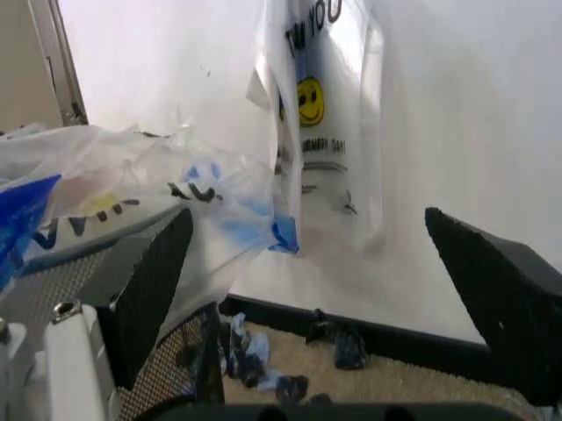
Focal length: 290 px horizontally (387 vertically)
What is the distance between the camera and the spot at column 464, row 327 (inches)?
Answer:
Somewhere near 18.0 in.
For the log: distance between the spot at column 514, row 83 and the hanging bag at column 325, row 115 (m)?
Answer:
Looks like 0.246 m.
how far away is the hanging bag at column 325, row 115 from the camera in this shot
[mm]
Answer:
Roughly 448 mm.
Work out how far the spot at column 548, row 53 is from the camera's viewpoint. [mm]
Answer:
Roughly 340 mm.
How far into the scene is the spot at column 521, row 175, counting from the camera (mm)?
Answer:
Around 378 mm.
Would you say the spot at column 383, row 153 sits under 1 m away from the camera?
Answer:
Yep
